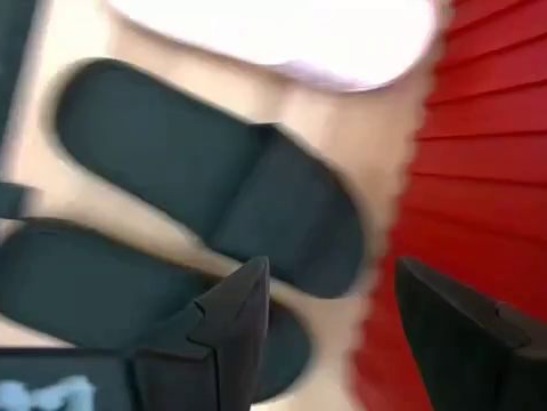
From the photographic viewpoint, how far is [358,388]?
0.317 m

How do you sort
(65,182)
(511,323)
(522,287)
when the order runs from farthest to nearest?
(65,182) > (522,287) > (511,323)

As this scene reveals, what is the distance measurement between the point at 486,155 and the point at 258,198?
0.510 ft

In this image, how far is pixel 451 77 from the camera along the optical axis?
299mm

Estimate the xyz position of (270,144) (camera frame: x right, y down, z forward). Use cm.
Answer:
(-0.2, -4.3, 26.3)

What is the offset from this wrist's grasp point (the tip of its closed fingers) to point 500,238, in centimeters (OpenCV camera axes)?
(11.3, 0.0, 9.6)

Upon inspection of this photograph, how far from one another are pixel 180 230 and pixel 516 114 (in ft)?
0.838

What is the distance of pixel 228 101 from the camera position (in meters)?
0.302

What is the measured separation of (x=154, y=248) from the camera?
308 millimetres

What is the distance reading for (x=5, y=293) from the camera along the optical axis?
0.899 ft

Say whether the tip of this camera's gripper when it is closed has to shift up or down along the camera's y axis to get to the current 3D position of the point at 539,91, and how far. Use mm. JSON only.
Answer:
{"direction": "up", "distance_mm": 85}

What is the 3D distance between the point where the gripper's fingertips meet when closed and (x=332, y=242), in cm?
17.5

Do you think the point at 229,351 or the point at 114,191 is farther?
the point at 114,191

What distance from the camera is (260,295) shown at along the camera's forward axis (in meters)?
0.089

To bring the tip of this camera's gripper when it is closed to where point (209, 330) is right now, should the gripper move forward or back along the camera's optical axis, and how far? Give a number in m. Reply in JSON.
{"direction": "back", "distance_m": 0.045}

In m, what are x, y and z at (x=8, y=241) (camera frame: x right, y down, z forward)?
(-0.189, 0.026, 0.274)

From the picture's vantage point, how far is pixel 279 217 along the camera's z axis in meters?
0.268

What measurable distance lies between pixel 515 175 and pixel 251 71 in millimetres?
207

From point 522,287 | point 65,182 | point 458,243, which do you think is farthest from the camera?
point 65,182

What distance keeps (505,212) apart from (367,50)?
165 mm

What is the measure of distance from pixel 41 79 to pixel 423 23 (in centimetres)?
30.4

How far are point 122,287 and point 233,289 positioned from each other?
8.96 inches

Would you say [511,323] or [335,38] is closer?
[511,323]

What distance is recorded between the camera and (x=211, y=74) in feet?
0.972

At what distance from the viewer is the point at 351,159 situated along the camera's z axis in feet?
1.098

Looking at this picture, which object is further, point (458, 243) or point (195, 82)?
point (195, 82)

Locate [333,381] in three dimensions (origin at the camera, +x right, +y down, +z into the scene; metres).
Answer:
(0.060, 0.176, 0.365)
